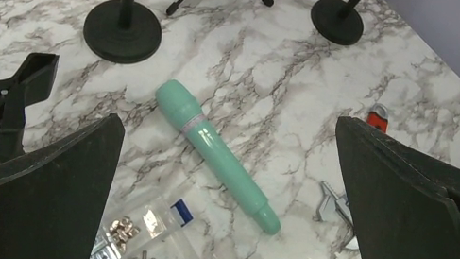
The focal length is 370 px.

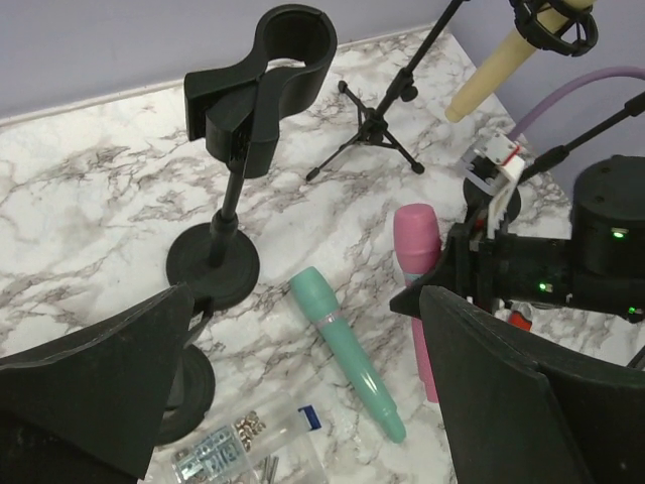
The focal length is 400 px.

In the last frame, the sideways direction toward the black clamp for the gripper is right.
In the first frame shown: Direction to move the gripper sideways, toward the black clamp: left.
